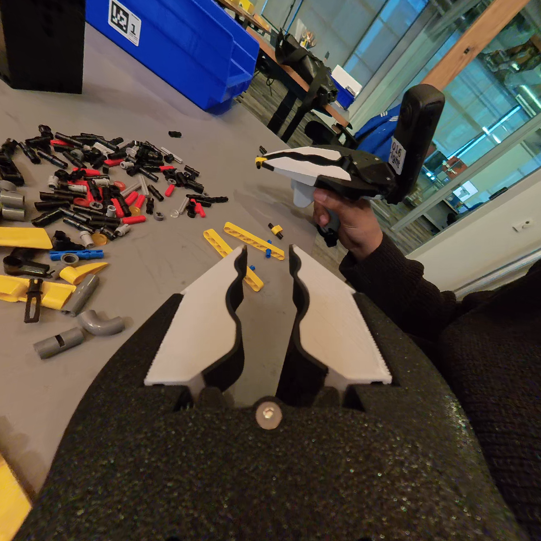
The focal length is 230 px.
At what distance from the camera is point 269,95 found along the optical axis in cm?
414.4

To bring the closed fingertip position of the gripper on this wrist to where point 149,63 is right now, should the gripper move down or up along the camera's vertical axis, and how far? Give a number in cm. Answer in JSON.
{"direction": "up", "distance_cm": 28.9}

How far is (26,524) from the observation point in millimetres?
40

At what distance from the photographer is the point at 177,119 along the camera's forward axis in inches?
11.80

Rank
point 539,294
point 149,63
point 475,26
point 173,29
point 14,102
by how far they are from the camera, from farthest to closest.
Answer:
point 475,26 > point 149,63 > point 173,29 > point 539,294 > point 14,102

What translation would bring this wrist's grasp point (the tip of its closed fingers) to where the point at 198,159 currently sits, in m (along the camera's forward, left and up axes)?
(0.121, 0.086, 0.119)

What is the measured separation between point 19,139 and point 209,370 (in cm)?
21.8

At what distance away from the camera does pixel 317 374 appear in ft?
0.227

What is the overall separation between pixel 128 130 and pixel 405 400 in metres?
0.306

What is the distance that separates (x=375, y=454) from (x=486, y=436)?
6.88 inches

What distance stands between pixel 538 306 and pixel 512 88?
20.279 ft

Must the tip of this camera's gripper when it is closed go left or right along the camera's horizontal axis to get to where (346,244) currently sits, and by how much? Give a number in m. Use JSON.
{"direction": "right", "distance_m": 0.115}

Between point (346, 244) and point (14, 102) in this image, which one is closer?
point (14, 102)

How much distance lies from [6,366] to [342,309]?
0.141 metres

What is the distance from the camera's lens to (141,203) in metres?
0.182

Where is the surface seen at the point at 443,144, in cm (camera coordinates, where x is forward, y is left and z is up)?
(485.5, -371.0, 270.3)

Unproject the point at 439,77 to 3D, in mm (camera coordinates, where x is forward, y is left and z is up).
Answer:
(1976, -1476, 1682)

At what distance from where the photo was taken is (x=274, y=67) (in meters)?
1.352

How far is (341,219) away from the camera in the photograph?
302 millimetres

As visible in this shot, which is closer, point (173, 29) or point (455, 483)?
point (455, 483)

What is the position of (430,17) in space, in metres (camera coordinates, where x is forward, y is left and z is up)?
(4.500, -3.170, 5.014)

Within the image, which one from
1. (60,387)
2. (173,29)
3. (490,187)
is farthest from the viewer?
(490,187)

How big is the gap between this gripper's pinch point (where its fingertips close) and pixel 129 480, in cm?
12.5

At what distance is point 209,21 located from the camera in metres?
0.288

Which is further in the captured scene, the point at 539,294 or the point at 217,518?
the point at 539,294

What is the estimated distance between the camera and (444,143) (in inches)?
190.66

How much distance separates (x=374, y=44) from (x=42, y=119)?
7.267 metres
